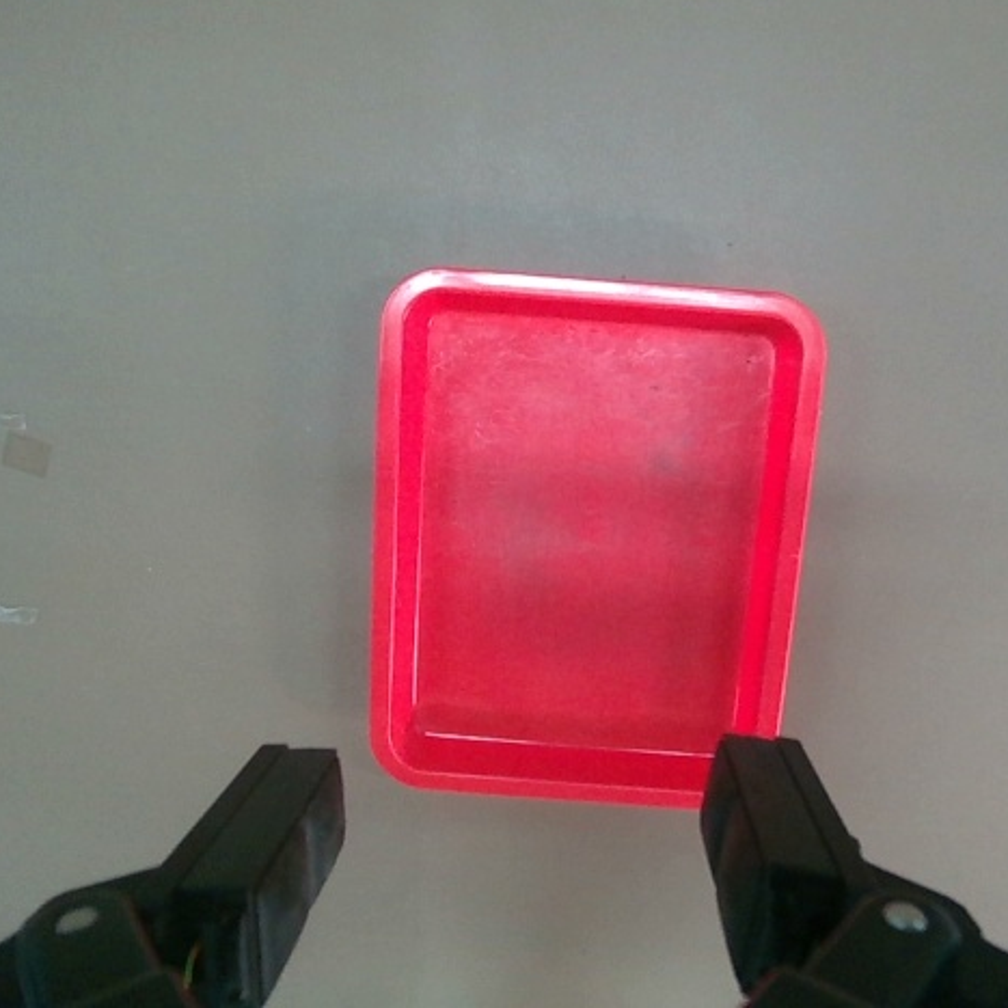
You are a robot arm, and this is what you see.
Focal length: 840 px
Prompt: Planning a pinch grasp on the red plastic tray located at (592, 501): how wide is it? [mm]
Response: approximately 261 mm

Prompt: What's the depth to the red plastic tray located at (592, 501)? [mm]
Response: approximately 539 mm

